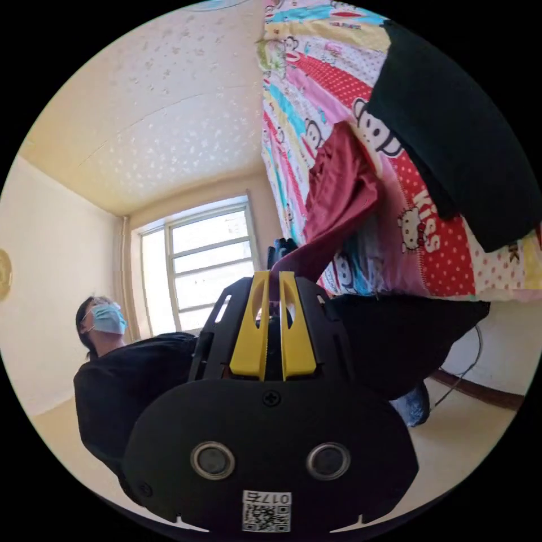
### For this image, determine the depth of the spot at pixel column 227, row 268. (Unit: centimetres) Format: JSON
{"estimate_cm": 193.2}

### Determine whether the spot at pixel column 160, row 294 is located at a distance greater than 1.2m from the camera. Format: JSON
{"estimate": true}

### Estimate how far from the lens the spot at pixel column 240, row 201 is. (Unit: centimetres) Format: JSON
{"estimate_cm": 185.5}

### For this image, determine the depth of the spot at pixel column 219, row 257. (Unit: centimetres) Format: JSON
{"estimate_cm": 193.7}

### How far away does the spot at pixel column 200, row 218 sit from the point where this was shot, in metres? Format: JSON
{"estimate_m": 1.923}

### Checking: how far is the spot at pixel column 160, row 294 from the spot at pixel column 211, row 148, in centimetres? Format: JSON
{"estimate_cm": 200.6}

